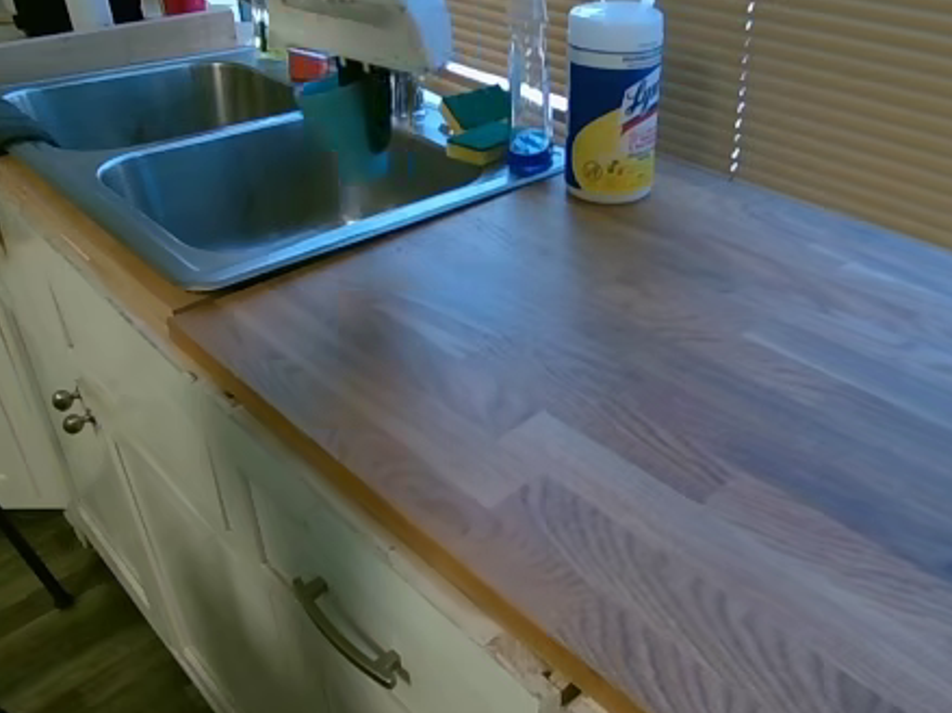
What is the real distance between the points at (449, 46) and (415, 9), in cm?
5.2
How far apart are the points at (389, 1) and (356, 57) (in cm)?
9.8
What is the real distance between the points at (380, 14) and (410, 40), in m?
0.038
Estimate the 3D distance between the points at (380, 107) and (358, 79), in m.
0.033
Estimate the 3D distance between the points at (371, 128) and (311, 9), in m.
0.122
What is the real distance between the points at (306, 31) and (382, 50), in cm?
9.5
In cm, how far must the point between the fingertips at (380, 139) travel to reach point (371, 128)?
2.2
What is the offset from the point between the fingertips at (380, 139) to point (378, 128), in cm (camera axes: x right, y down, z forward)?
0.2, -0.6, -2.3
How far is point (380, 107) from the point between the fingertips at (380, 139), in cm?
4.4
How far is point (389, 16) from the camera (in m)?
0.748
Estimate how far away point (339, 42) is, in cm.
79.6
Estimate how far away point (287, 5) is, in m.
0.808
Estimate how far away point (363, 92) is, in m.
0.828
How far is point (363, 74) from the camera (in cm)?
81.4
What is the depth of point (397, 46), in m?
0.759
